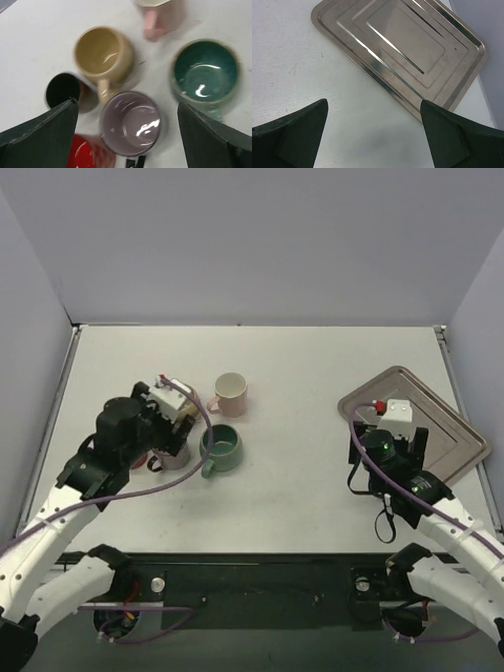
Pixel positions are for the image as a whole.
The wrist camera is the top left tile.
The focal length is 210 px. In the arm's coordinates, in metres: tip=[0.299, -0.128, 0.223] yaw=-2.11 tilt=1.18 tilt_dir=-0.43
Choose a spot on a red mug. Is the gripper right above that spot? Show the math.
Red mug: pixel (79, 166)
Where the gripper would land: (166, 126)
Error right in the picture ≈ -0.156 m
Error up in the picture ≈ -0.069 m
Picture right, in the arm's axes = (cos(yaw), sin(yaw)) = (cos(-2.11), sin(-2.11)) = (-0.513, -0.858)
Picture up, in the arm's axes = (-sin(yaw), cos(yaw)) = (0.858, -0.513)
Move = error right × picture right + error up × picture up = -0.156 × (-0.513, -0.858) + (-0.069) × (0.858, -0.513) = (0.021, 0.169) m
Goal = tip + move = (0.299, -0.128) + (0.021, 0.169) = (0.320, 0.041) m
Distance to move = √(0.021² + 0.169²) = 0.170 m
Lined up (within 0.02 m)? 0.170 ≥ 0.02, so no
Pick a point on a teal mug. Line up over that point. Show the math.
Teal mug: pixel (206, 71)
Where the gripper would land: (166, 126)
Error right in the picture ≈ 0.069 m
Error up in the picture ≈ 0.084 m
Picture right, in the arm's axes = (cos(yaw), sin(yaw)) = (cos(-2.11), sin(-2.11)) = (-0.513, -0.858)
Picture up, in the arm's axes = (-sin(yaw), cos(yaw)) = (0.858, -0.513)
Move = error right × picture right + error up × picture up = 0.069 × (-0.513, -0.858) + 0.084 × (0.858, -0.513) = (0.037, -0.102) m
Goal = tip + move = (0.299, -0.128) + (0.037, -0.102) = (0.336, -0.230) m
Distance to move = √(0.037² + (-0.102)²) = 0.109 m
Already lined up (within 0.02 m)? 0.109 ≥ 0.02, so no
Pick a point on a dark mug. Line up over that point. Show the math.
Dark mug: pixel (66, 90)
Where the gripper would land: (166, 126)
Error right in the picture ≈ -0.162 m
Error up in the picture ≈ 0.056 m
Picture right, in the arm's axes = (cos(yaw), sin(yaw)) = (cos(-2.11), sin(-2.11)) = (-0.513, -0.858)
Picture up, in the arm's axes = (-sin(yaw), cos(yaw)) = (0.858, -0.513)
Move = error right × picture right + error up × picture up = -0.162 × (-0.513, -0.858) + 0.056 × (0.858, -0.513) = (0.131, 0.110) m
Goal = tip + move = (0.299, -0.128) + (0.131, 0.110) = (0.430, -0.018) m
Distance to move = √(0.131² + 0.110²) = 0.171 m
Already lined up (within 0.02 m)? 0.171 ≥ 0.02, so no
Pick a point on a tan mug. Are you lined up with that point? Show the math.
Tan mug: pixel (104, 55)
Where the gripper would land: (166, 126)
Error right in the picture ≈ -0.111 m
Error up in the picture ≈ 0.132 m
Picture right, in the arm's axes = (cos(yaw), sin(yaw)) = (cos(-2.11), sin(-2.11)) = (-0.513, -0.858)
Picture up, in the arm's axes = (-sin(yaw), cos(yaw)) = (0.858, -0.513)
Move = error right × picture right + error up × picture up = -0.111 × (-0.513, -0.858) + 0.132 × (0.858, -0.513) = (0.170, 0.028) m
Goal = tip + move = (0.299, -0.128) + (0.170, 0.028) = (0.469, -0.100) m
Distance to move = √(0.170² + 0.028²) = 0.172 m
Lined up (within 0.02 m)? 0.172 ≥ 0.02, so no
